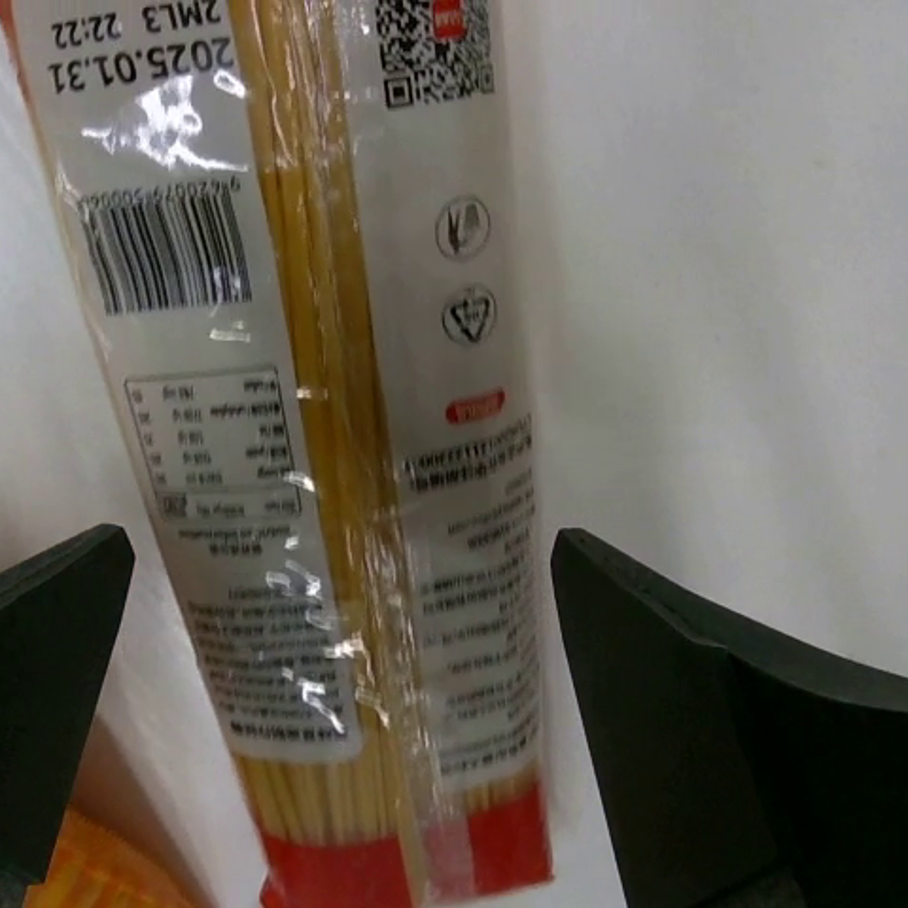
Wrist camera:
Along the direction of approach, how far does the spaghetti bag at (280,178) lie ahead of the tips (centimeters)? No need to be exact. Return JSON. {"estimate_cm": 2}
